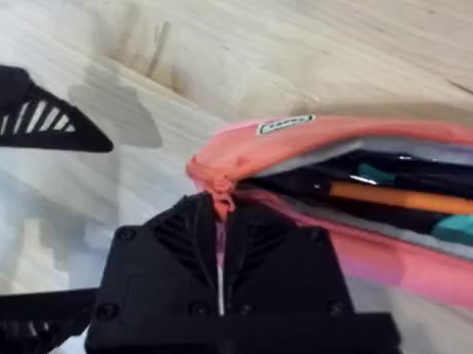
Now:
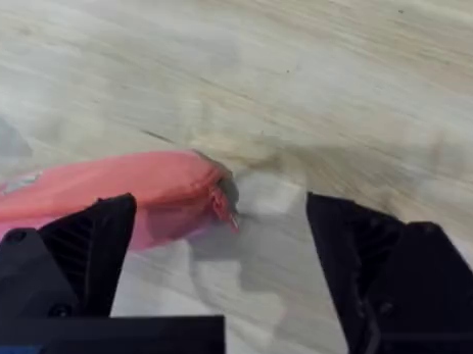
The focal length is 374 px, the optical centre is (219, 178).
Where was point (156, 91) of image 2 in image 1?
out of view
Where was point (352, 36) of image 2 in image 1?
out of view
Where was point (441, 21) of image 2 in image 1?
out of view
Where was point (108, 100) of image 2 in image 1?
[401, 30]
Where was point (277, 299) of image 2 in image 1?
out of view
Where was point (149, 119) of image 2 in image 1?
[465, 66]
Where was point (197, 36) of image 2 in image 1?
out of view
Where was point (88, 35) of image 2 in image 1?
out of view
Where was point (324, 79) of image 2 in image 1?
out of view
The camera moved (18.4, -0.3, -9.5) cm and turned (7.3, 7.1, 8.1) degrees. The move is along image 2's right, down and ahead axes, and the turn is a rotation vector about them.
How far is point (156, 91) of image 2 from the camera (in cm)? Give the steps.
Same point in image 1: out of view, so can't triangulate
Depth: about 36.0 cm
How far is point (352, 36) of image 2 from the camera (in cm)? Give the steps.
Same point in image 1: out of view, so can't triangulate
Depth: about 33.6 cm
